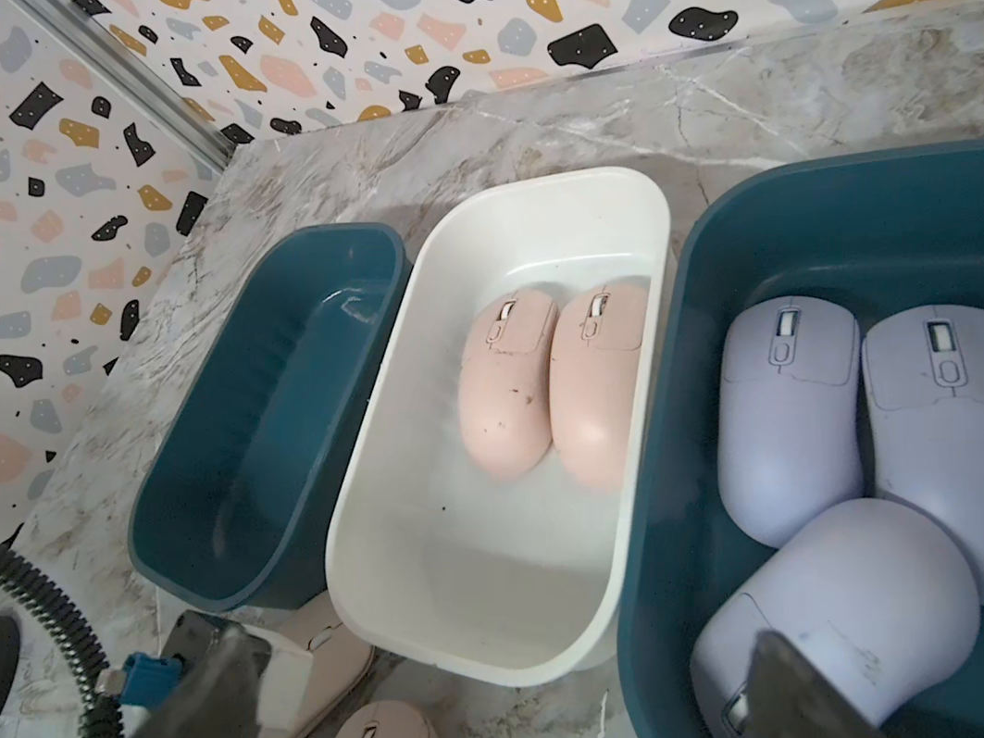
the white bin at pixel <476, 569> less than 20 inches from the end effector fingertips
(yes/no)
yes
In order to align with the blue bin at pixel <235, 500>, should the arm translate left or right?
left
Give the along-axis distance from the fingertip plane to the pink mice at pixel <507, 439>. Report lengths in inches.
8.5
How much approach distance remains between the fingertips and the blue bin at pixel <235, 500>? Report lengths in inches.
11.5
